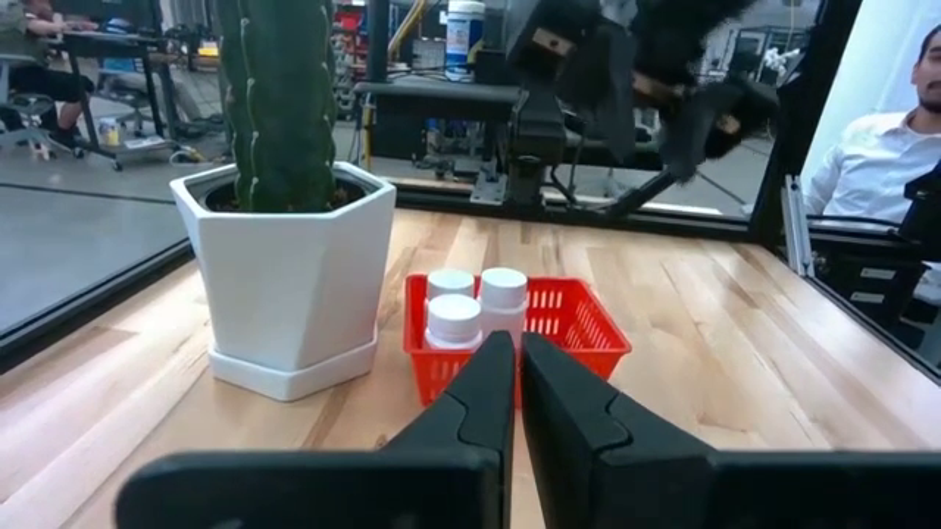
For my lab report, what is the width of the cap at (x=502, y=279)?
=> roughly 0.034 m
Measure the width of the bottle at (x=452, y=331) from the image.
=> roughly 0.037 m
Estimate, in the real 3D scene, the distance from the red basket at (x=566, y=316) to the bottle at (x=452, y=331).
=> roughly 0.127 m
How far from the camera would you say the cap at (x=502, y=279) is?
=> roughly 0.373 m
